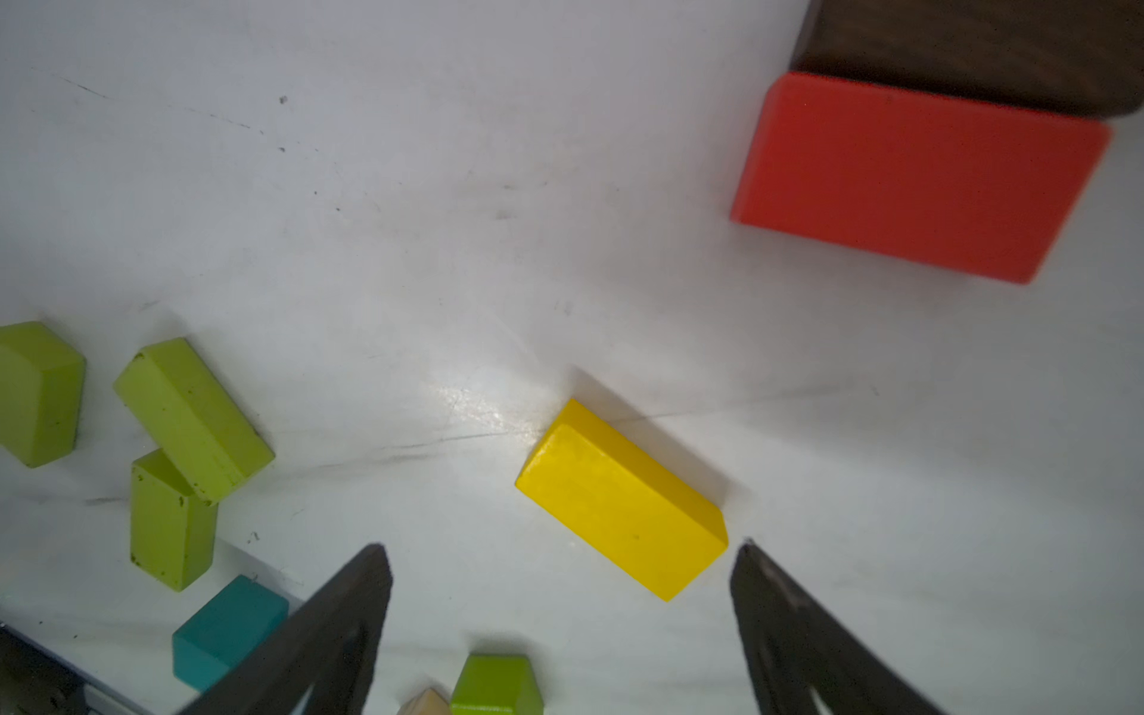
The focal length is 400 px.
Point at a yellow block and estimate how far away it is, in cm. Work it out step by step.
Pixel: (649, 522)
Endpoints: (541, 440), (707, 566)
Apparent size = √((707 − 541)² + (566 − 440)²) = 208 px
Physical size ≈ 6.2 cm
Distance from the camera = focal length × physical size ÷ apparent size = 400 × 6.2 ÷ 208 = 11.9 cm
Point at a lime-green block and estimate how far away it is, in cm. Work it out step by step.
Pixel: (168, 388)
Endpoints: (158, 443), (224, 391)
Apparent size = √((224 − 158)² + (443 − 391)²) = 84 px
Physical size ≈ 3.3 cm
Distance from the camera = focal length × physical size ÷ apparent size = 400 × 3.3 ÷ 84 = 15.7 cm
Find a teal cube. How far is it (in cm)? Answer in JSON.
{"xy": [240, 616], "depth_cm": 18.5}
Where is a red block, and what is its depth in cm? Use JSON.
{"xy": [923, 177], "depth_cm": 8.2}
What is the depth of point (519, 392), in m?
0.136
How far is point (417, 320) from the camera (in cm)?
13.7
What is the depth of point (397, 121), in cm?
12.0
